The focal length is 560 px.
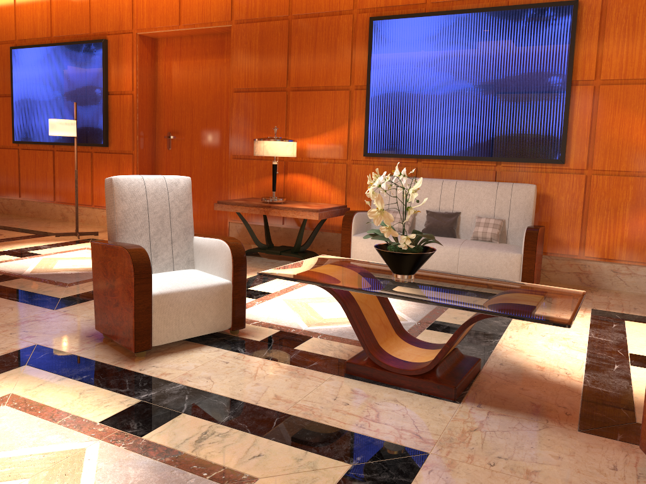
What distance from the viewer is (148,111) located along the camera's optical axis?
303 inches

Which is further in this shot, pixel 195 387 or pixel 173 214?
pixel 173 214

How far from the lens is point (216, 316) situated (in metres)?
3.32

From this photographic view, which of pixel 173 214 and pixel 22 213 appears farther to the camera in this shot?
pixel 22 213

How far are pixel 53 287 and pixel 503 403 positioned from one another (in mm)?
3526

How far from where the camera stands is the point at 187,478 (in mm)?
1942

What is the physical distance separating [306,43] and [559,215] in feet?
10.7

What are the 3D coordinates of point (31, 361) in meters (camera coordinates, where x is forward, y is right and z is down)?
(2.93, -1.53, 0.74)

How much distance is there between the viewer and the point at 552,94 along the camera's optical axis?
202 inches

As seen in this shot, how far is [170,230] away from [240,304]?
0.64m

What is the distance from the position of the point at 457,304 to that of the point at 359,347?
1.00 metres

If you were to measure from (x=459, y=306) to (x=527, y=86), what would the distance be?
11.3 feet

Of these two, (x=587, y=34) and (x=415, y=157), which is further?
(x=415, y=157)

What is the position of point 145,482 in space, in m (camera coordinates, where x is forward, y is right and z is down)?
(1.91, -0.61, 0.90)

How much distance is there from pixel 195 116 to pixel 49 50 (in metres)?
2.53

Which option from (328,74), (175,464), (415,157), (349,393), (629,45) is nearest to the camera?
(175,464)

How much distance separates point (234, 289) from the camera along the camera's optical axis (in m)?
3.40

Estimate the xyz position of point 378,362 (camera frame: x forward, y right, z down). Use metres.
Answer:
(2.82, 0.28, 0.72)

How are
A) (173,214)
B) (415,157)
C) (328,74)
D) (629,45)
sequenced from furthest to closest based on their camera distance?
(328,74), (415,157), (629,45), (173,214)

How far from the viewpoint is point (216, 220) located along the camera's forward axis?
24.6 feet

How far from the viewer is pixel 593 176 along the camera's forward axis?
16.6ft

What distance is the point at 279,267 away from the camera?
3159mm

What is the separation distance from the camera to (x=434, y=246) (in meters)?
5.06
